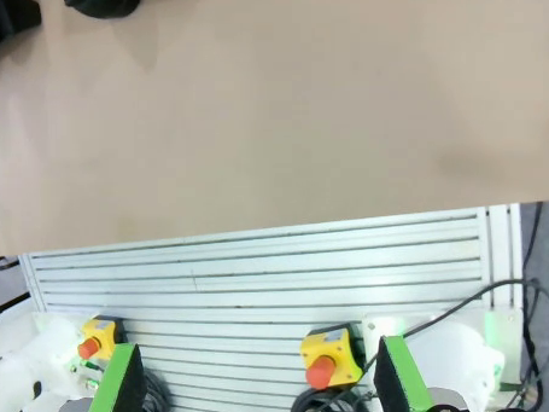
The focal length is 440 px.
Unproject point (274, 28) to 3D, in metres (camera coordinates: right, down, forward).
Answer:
(0.001, -0.192, 0.447)

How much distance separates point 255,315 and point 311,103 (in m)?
0.404

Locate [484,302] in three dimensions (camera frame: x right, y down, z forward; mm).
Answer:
(300, 134, 563)

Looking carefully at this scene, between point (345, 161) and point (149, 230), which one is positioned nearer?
point (345, 161)

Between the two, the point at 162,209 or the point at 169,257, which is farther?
the point at 169,257

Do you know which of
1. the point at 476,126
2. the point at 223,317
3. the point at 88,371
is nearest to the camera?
the point at 476,126

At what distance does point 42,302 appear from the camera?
956 mm

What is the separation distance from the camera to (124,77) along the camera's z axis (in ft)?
1.752

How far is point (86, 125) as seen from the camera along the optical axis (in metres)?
0.579

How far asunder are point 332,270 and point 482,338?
0.811ft

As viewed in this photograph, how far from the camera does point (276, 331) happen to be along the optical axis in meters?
0.713

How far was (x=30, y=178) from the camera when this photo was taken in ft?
2.153

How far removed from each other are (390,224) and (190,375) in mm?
512

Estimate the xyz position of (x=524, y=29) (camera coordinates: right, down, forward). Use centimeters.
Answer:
(24.4, -17.3, 35.3)

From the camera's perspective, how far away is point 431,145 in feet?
1.379

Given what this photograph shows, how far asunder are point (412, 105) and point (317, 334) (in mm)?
385

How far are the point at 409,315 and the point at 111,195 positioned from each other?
468mm

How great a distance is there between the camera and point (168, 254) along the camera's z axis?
29.96 inches

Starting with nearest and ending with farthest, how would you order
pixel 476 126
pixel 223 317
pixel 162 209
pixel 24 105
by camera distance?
pixel 476 126, pixel 162 209, pixel 24 105, pixel 223 317

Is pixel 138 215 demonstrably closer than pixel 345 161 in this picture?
No

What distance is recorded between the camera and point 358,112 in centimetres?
43.9

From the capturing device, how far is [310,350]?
2.063 feet

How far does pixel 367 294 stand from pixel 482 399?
0.759ft
